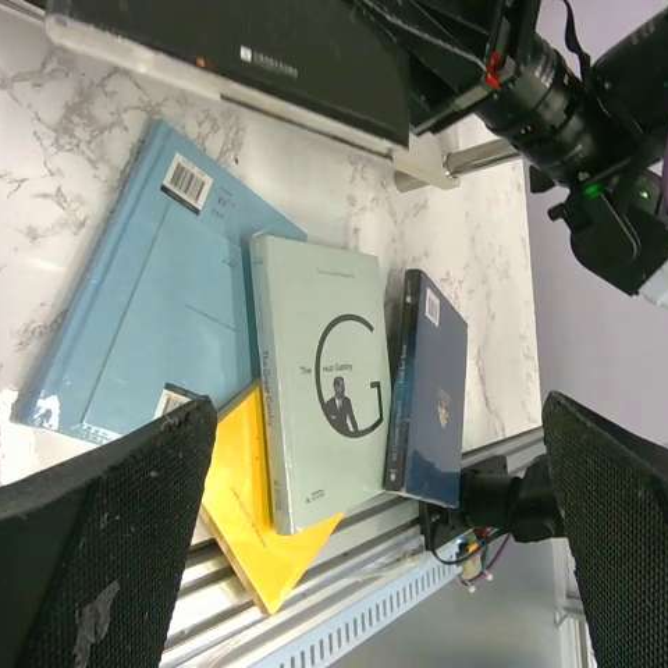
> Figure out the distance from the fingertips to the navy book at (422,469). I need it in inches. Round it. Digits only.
15
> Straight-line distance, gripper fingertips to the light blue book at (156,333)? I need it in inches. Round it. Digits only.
10
